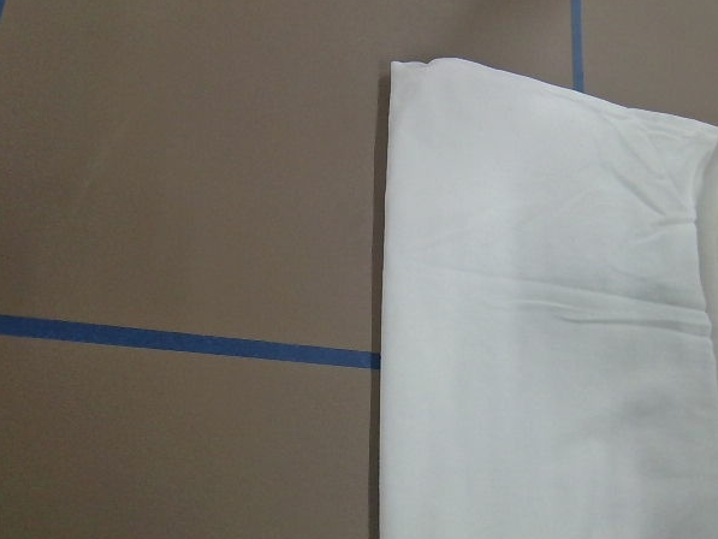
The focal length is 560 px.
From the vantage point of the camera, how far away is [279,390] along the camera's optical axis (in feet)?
1.028

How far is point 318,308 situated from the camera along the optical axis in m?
0.332

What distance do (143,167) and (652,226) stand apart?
0.364m

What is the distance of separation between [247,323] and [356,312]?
6.6 centimetres

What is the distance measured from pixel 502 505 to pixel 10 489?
264mm

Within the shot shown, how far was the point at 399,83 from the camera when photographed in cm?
37.9

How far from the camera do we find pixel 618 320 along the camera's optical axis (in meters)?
0.397

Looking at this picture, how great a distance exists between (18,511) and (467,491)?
0.236 meters

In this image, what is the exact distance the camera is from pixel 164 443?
28.9cm

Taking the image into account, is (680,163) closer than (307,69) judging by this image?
No

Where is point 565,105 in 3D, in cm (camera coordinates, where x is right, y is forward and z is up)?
(15.7, 42.4, 12.5)

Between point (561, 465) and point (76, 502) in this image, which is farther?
point (561, 465)

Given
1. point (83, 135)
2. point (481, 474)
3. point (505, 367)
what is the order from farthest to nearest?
point (505, 367), point (481, 474), point (83, 135)

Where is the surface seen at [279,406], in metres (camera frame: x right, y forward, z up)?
(-0.044, 0.311, -0.076)

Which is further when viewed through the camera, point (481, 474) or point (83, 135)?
point (481, 474)

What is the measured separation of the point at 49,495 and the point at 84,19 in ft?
0.857

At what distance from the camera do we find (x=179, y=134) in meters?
0.328

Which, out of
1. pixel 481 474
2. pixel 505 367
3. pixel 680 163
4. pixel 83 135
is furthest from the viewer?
pixel 680 163

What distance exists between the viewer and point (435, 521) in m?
0.321

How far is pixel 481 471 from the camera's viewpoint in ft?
1.107

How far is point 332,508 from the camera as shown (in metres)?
0.308

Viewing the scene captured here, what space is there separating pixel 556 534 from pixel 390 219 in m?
0.221

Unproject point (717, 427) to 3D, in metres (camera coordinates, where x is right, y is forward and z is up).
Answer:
(0.259, 0.403, -0.114)
